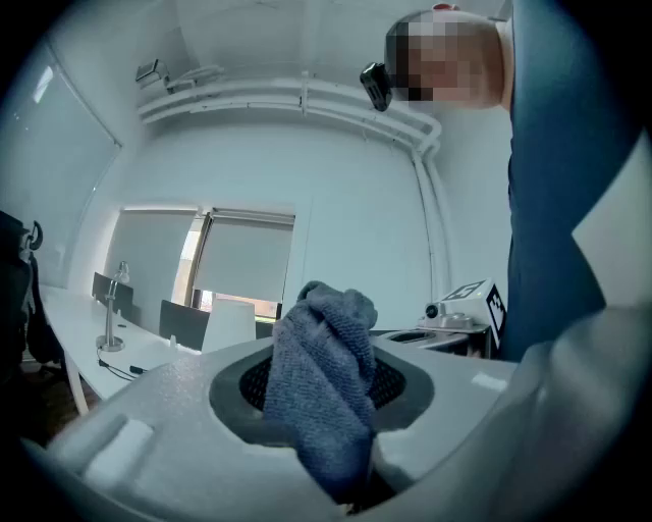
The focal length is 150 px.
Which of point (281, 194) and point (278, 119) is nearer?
point (281, 194)

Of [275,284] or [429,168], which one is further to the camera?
[429,168]

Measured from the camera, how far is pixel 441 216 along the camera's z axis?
1118 mm

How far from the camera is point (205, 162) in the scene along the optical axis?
1008 mm

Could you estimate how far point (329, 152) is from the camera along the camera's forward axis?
1.170m

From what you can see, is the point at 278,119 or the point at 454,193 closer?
the point at 454,193

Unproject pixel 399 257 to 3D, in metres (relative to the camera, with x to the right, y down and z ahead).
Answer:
(0.528, -0.023, 1.019)

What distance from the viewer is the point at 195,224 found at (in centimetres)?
105.2

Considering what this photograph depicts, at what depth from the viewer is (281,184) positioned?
3.383ft

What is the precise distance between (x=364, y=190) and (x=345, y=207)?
0.788ft

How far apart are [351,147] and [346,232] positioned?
0.903m

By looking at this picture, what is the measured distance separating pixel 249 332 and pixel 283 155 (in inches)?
51.34

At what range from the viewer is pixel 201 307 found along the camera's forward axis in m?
1.040

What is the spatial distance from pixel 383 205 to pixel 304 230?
2.118 feet

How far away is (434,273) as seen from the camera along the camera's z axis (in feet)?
3.291

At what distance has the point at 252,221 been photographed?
1105 millimetres

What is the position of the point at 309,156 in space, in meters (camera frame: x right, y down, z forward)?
(-0.129, -0.864, 1.129)

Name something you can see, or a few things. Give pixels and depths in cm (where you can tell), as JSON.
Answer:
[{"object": "bunched cloth", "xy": [324, 383]}, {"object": "lamp", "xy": [229, 324], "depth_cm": 32.1}]
